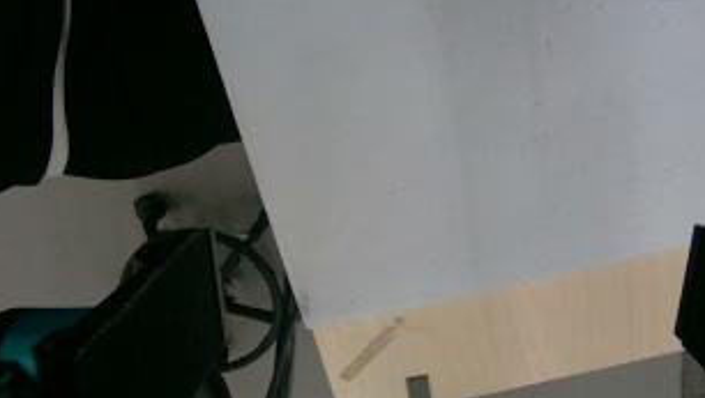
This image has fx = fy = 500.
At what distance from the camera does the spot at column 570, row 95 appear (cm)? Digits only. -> 37.8
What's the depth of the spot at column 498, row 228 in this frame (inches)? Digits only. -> 16.1
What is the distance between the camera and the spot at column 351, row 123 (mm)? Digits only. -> 392
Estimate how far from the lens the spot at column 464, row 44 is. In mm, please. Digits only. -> 371
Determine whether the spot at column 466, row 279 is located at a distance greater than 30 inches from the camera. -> no
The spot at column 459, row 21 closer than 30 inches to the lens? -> yes
